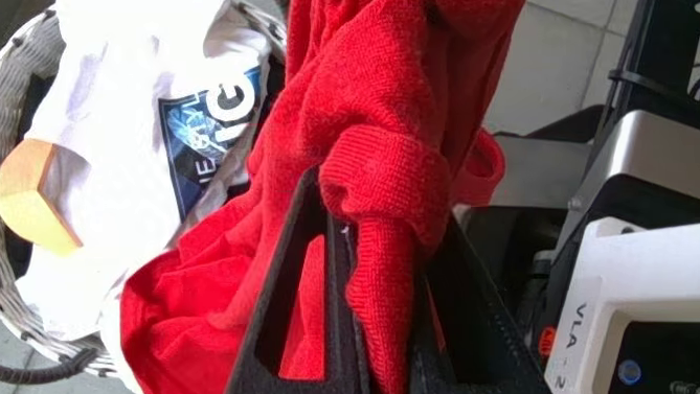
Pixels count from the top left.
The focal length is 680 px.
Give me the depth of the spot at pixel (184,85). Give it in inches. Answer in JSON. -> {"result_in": 25.0}
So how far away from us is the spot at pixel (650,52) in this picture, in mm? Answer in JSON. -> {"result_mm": 527}
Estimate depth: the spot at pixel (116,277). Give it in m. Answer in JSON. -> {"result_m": 0.598}
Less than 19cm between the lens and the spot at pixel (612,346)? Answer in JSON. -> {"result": false}
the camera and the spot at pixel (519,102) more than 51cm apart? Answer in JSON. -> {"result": true}
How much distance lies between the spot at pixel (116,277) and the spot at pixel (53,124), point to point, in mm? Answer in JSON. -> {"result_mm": 157}
